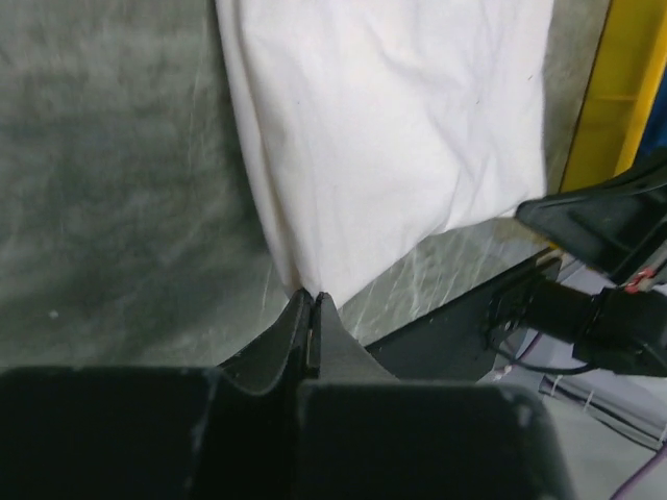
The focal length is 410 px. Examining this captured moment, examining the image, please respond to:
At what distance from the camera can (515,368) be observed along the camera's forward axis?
0.58 meters

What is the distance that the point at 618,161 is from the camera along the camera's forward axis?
41.6 centimetres

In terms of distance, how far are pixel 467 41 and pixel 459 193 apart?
8.9 centimetres

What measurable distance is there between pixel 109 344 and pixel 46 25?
0.10 meters

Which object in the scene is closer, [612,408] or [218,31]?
[218,31]

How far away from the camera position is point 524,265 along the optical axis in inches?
18.39

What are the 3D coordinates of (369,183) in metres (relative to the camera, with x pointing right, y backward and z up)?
(0.018, -0.199, 0.033)

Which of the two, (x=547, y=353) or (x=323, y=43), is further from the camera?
(x=547, y=353)

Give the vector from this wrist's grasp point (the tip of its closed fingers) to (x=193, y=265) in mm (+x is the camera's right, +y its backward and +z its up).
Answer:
(-50, -14, 13)

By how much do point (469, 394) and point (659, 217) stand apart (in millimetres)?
323

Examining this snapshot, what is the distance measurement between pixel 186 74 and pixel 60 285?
0.08m

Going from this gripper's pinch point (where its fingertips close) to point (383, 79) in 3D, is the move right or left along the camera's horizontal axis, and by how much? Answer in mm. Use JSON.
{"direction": "right", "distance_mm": 30}

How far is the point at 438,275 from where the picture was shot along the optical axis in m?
0.32

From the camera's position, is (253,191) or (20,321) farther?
(253,191)

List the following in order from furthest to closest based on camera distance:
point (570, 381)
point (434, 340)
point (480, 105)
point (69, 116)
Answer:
point (570, 381), point (434, 340), point (480, 105), point (69, 116)

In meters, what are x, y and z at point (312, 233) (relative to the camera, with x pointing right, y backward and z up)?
(-0.008, -0.168, 0.008)

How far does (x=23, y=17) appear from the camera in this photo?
0.344ft

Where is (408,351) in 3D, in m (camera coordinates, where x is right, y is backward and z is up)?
(0.059, -0.316, -0.077)

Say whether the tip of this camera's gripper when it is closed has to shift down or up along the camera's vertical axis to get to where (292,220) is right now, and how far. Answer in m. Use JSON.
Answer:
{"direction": "up", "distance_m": 0.030}

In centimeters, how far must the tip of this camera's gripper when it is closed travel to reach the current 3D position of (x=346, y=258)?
4.9

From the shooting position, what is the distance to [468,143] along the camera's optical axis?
257 mm

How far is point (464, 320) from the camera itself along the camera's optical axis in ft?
1.25

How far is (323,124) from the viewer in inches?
6.80

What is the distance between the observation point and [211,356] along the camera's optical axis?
0.603 ft

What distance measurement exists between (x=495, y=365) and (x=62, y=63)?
0.50 meters

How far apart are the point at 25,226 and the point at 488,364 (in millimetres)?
465

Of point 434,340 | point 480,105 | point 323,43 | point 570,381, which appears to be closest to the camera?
point 323,43
